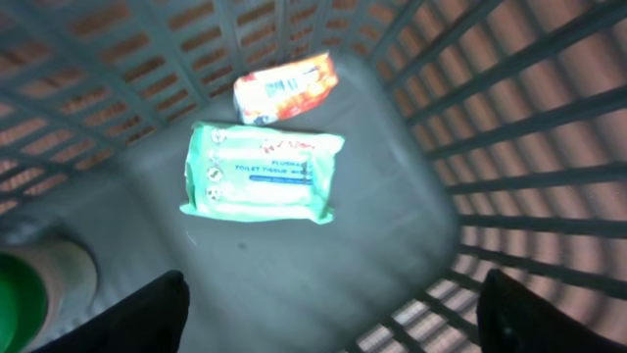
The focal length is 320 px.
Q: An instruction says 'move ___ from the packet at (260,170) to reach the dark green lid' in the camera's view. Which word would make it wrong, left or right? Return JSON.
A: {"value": "right"}
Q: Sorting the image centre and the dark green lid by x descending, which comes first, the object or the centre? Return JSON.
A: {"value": "the centre"}
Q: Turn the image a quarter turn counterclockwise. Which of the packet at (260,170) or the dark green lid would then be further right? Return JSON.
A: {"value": "the dark green lid"}
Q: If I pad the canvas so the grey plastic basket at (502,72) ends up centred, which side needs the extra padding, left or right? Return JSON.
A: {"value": "right"}
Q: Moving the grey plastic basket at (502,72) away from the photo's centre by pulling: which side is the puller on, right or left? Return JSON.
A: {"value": "right"}
